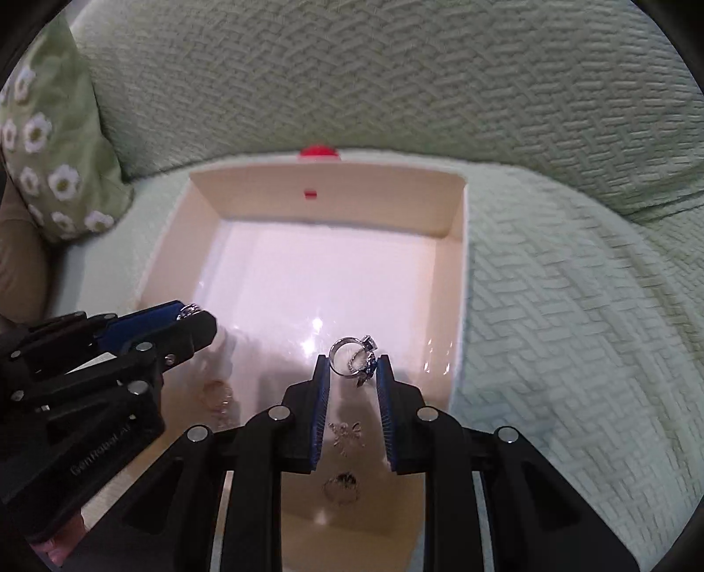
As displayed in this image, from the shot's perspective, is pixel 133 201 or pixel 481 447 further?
pixel 133 201

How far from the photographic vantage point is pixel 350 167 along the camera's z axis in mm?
129

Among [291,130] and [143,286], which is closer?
[143,286]

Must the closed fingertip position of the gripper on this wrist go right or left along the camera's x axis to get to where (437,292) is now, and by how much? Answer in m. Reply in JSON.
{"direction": "right", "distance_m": 0.046}

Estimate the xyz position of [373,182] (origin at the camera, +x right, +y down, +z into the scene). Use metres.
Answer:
(0.011, -0.058, 0.135)

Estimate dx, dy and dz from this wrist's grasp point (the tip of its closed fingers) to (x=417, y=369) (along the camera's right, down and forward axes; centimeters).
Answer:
(3.5, 0.7, 1.4)

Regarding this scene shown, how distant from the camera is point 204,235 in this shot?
16.5 cm

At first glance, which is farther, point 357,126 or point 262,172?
point 357,126

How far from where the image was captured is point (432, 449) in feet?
0.206

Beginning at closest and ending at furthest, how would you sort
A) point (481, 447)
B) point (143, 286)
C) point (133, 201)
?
1. point (481, 447)
2. point (143, 286)
3. point (133, 201)

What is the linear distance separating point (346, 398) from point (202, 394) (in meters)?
0.096

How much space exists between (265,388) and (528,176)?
9.59 inches

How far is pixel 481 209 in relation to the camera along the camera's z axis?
16.7 centimetres

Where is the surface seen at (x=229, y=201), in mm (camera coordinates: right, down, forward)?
(-82, -61, 163)

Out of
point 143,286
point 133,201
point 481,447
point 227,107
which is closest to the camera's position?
point 481,447

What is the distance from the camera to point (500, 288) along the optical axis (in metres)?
0.148

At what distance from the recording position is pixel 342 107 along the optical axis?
6.28 inches

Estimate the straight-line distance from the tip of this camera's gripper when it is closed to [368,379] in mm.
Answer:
19

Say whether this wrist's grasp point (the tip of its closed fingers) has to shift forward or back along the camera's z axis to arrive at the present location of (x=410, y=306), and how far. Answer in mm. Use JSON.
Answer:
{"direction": "forward", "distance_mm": 25}

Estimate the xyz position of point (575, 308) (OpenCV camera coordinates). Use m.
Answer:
(0.150, 0.011, 0.135)

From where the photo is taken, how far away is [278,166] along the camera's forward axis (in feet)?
0.438

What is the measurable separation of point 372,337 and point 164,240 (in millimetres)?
137

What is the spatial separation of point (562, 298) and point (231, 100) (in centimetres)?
28.4

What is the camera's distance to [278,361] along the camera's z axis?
0.499 feet

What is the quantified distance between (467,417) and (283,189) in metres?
0.168

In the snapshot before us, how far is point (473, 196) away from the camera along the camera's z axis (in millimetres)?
171

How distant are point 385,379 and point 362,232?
0.328ft
